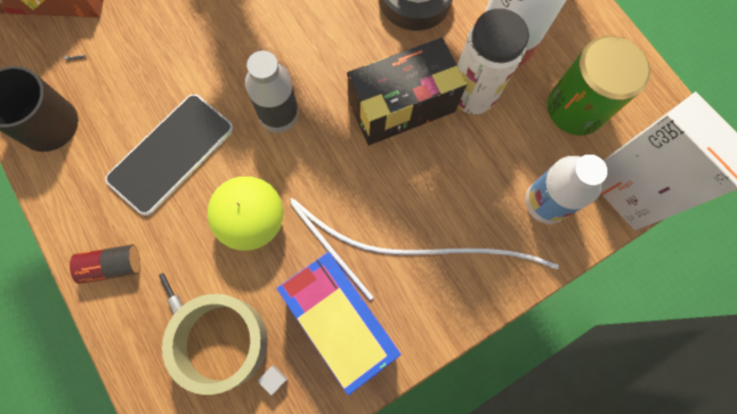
* **the box located at x=339, y=323 distance to camera:** 52cm
* **the can located at x=598, y=84 distance to camera:** 55cm
* **the bottle located at x=272, y=92 distance to camera:** 56cm
* **pixel x=55, y=236 distance to camera:** 61cm
* **pixel x=432, y=120 distance to camera:** 65cm
* **pixel x=152, y=285 distance to camera:** 60cm
* **camera proximity pixel x=89, y=399 vs pixel x=212, y=118:** pixel x=212, y=118
